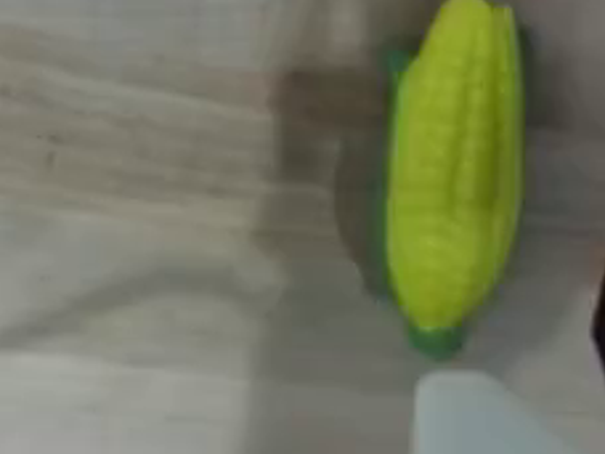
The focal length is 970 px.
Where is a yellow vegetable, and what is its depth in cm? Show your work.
Pixel: (455, 157)
Edges: (388, 166), (524, 173)
Span in the image = √((524 - 388)² + (173 - 166)²) = 136 px
True span ≈ 3.3 cm
Distance from the camera = focal length × true span / span in the image = 970 × 3.3 / 136 = 23.5 cm
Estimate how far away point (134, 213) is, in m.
0.248
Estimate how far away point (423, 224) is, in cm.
23.4
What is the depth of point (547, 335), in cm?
27.8
